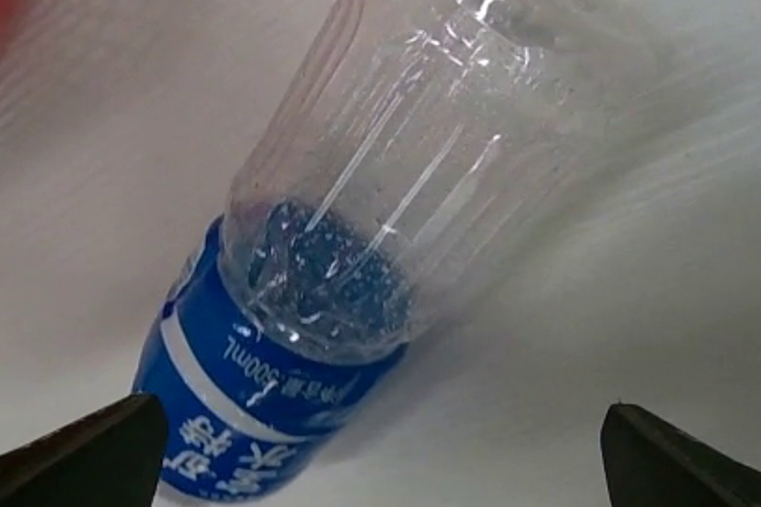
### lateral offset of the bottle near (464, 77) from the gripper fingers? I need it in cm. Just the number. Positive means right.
+1.9

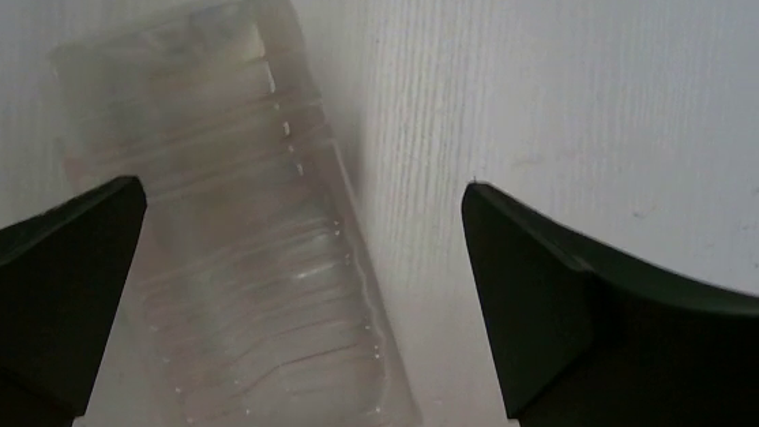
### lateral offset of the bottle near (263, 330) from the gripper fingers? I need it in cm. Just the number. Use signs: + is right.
-2.0

